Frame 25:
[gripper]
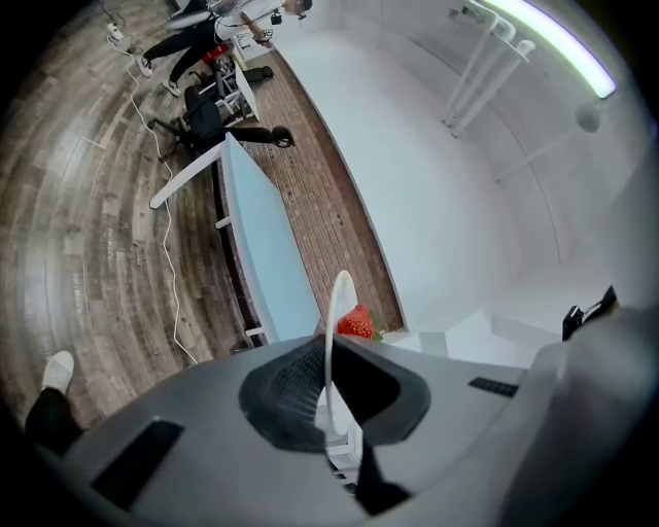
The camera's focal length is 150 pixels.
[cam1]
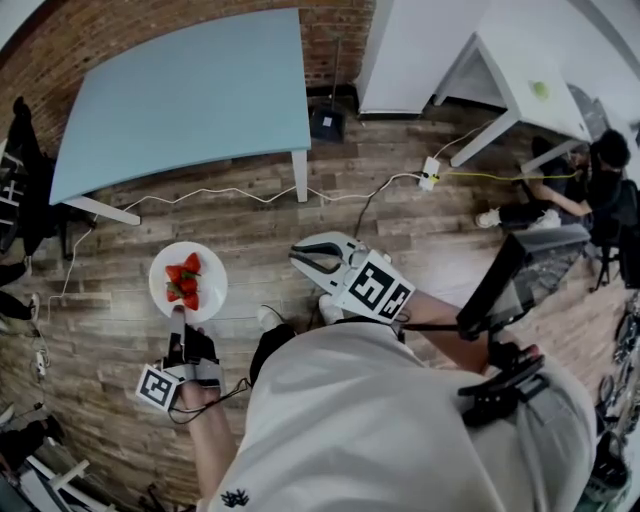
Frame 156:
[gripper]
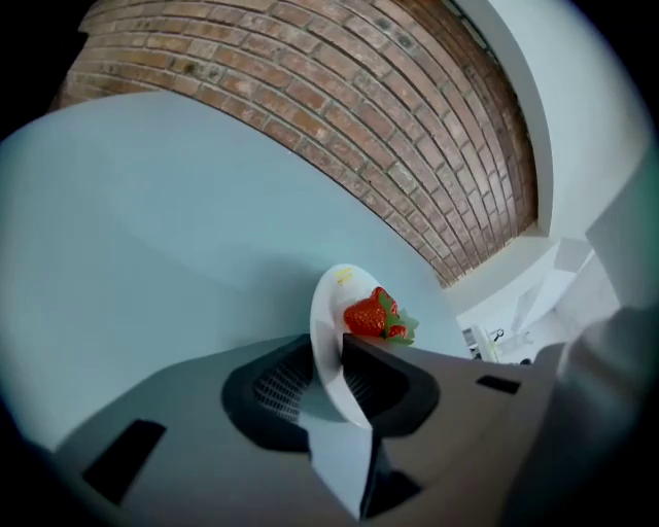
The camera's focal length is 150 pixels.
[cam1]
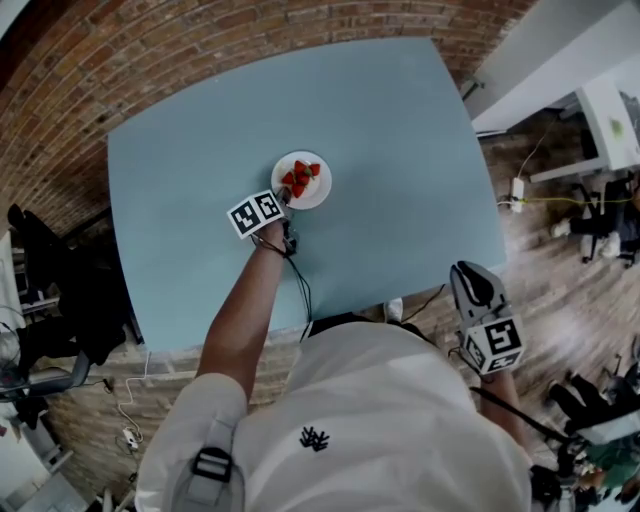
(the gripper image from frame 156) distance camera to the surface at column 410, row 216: 20 inches
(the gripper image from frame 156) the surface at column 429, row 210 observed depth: 19 inches
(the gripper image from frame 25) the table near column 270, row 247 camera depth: 30 inches
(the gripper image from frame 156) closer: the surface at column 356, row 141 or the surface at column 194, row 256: The surface at column 194, row 256
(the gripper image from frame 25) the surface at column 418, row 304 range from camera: 46 inches
